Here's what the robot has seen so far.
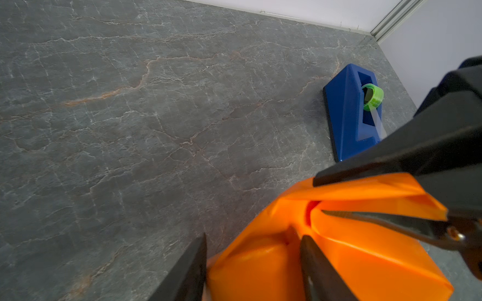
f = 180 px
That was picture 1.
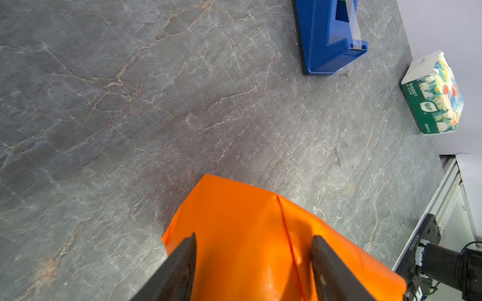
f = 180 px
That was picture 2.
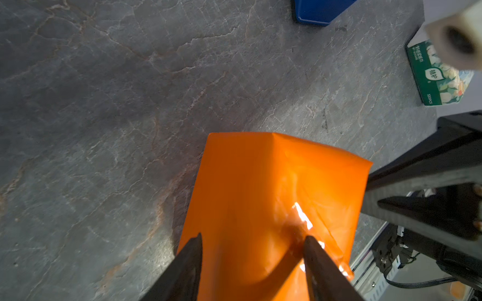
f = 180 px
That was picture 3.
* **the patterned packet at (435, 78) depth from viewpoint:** 340 millimeters
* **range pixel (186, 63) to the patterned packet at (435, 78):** 463 millimeters
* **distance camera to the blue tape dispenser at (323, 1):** 199 millimeters
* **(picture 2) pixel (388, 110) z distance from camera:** 363 millimeters
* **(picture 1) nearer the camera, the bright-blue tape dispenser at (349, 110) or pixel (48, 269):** pixel (48, 269)
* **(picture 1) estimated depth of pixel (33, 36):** 221 millimeters
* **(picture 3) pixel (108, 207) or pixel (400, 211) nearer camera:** pixel (400, 211)
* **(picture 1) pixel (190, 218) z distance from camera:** 206 millimeters
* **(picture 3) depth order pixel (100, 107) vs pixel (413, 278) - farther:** pixel (413, 278)
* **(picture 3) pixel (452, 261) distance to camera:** 298 millimeters
